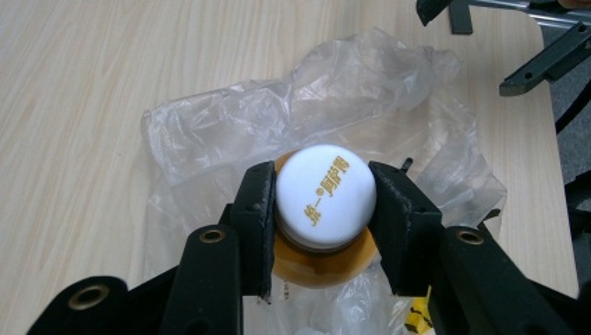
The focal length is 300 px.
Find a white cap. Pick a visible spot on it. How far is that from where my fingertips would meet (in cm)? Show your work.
Where the fingertips would meet: at (321, 187), depth ≈ 11.4 cm
White cap: at (325, 177), depth ≈ 9.1 cm
Forward = object depth − fingertip depth = 9.1 − 11.4 = -2.3 cm
Right of the fingertips ≈ -0.1 cm
Down from the fingertips ≈ -0.4 cm
Distance = √(forward² + right² + down²) = √((-2.3)² + (-0.1)² + (-0.4)²) = 2.3 cm
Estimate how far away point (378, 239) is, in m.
0.09
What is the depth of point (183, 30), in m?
0.30
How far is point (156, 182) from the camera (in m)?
0.24
